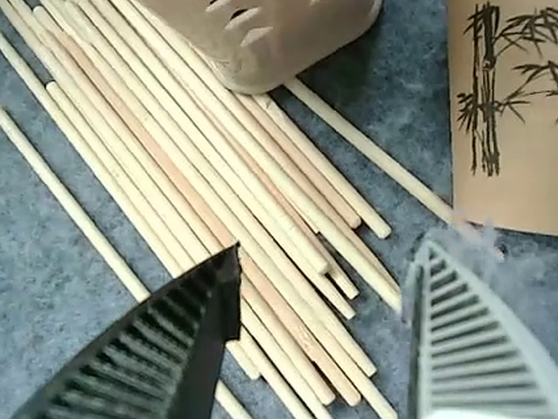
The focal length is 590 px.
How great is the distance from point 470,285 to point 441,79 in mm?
129

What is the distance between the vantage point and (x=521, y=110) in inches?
6.47

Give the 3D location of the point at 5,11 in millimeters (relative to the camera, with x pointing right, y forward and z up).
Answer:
(-122, 260, 89)

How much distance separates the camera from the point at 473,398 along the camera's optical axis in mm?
86

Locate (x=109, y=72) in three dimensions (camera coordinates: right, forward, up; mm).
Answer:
(-70, 240, 56)

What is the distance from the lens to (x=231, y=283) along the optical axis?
0.125 m

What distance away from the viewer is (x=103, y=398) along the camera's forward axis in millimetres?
89

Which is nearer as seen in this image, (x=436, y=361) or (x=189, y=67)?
(x=436, y=361)

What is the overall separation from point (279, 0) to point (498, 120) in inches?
2.84

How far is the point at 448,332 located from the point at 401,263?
0.415 ft

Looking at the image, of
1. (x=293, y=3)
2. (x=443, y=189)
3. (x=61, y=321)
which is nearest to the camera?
(x=293, y=3)

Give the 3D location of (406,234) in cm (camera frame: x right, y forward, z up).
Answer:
(4.8, 22.5, -0.9)

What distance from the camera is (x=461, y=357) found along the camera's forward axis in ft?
0.309

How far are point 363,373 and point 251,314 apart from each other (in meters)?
0.047

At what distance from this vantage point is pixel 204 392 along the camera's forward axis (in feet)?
0.364

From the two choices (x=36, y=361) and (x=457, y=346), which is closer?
(x=457, y=346)

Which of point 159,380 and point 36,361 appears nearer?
point 159,380

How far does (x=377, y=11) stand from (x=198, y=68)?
73mm

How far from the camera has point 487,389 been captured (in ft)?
0.286

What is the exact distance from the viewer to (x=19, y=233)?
26.4 centimetres

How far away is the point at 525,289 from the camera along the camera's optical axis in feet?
0.706

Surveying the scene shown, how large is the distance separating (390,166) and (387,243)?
29 mm

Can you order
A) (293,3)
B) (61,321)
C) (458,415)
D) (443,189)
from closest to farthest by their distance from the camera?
1. (458,415)
2. (293,3)
3. (443,189)
4. (61,321)
